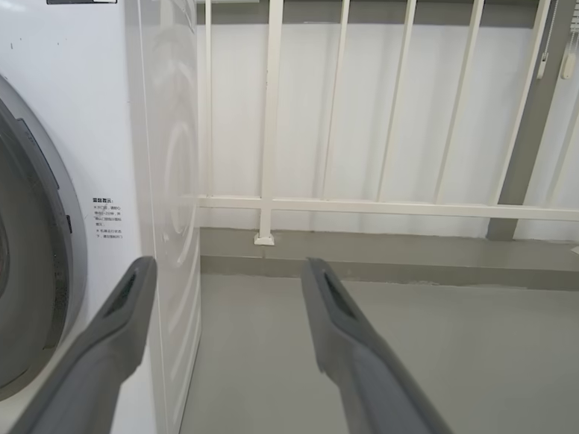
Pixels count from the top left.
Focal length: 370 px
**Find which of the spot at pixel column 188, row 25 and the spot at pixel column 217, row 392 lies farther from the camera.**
spot at pixel column 217, row 392

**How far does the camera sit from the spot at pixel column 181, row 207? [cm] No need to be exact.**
56

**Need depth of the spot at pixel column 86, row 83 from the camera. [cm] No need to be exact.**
31

